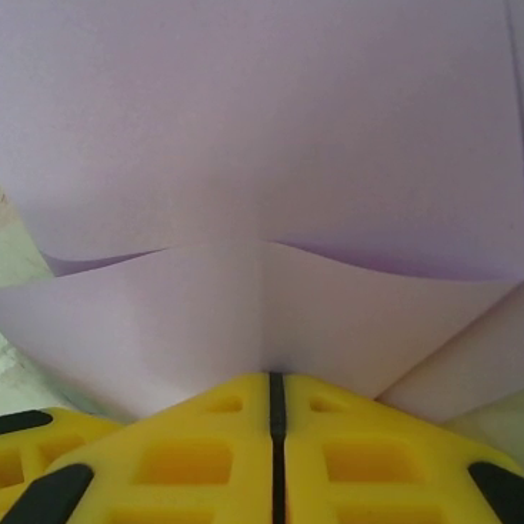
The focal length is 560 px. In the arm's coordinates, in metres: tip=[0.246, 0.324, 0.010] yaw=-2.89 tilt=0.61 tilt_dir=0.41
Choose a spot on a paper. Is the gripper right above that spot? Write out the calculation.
Paper: at (249, 62)
Where the gripper would land: (287, 393)
Gap right in the picture ≈ -0.005 m
Gap up in the picture ≈ 0.057 m
Picture right, in the arm's axes = (cos(yaw), sin(yaw)) = (cos(-2.89), sin(-2.89)) = (-0.969, -0.249)
Picture up, in the arm's axes = (-sin(yaw), cos(yaw)) = (0.249, -0.969)
Move = gap right * picture right + gap up * picture up = -0.005 * (-0.969, -0.249) + 0.057 * (0.249, -0.969) = (0.019, -0.054) m
Goal = tip + move = (0.246, 0.324) + (0.019, -0.054) = (0.265, 0.270) m
Length of the move = sqrt(0.019^2 + (-0.054)^2) = 0.057 m
Lined up (within 0.02 m)? 0.057 >= 0.02, so no
